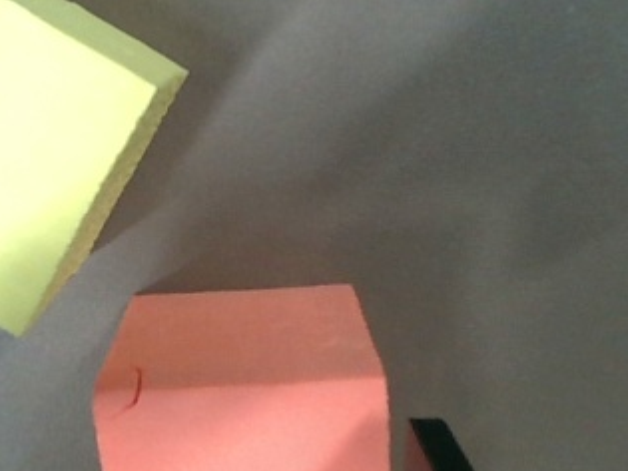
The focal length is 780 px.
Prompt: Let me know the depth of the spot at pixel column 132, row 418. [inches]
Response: 6.6 in.

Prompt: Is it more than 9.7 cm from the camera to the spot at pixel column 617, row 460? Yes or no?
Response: Yes.

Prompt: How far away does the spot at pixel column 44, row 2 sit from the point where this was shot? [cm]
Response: 16.5 cm.

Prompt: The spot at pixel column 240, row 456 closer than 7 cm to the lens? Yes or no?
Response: No.

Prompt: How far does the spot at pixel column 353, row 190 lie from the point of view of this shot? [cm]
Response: 21.3 cm.

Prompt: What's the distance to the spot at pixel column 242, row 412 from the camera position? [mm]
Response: 168 mm.

